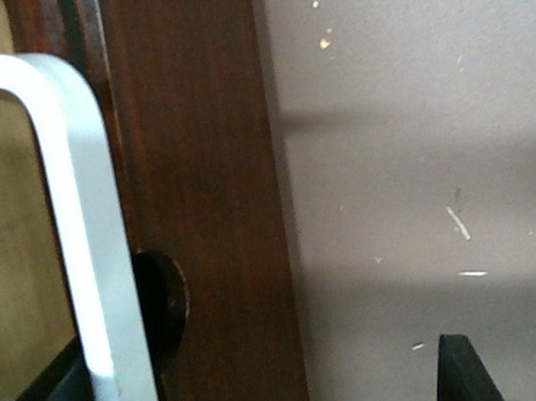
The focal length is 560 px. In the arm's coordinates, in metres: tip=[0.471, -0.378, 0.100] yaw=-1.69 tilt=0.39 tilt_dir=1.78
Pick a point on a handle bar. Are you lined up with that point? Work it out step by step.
Handle bar: pixel (74, 216)
Where the gripper would land: (373, 220)
Error right in the picture ≈ -0.025 m
Error up in the picture ≈ 0.053 m
Picture right, in the arm's axes = (cos(yaw), sin(yaw)) = (cos(-1.69), sin(-1.69)) = (-0.119, -0.993)
Picture up, in the arm's axes = (-sin(yaw), cos(yaw)) = (0.993, -0.119)
Move = error right * picture right + error up * picture up = -0.025 * (-0.119, -0.993) + 0.053 * (0.993, -0.119) = (0.056, 0.019) m
Target = tip + move = (0.471, -0.378) + (0.056, 0.019) = (0.527, -0.359) m
Distance to move = sqrt(0.056^2 + 0.019^2) = 0.059 m
Lined up (within 0.02 m)? 0.059 >= 0.02, so no
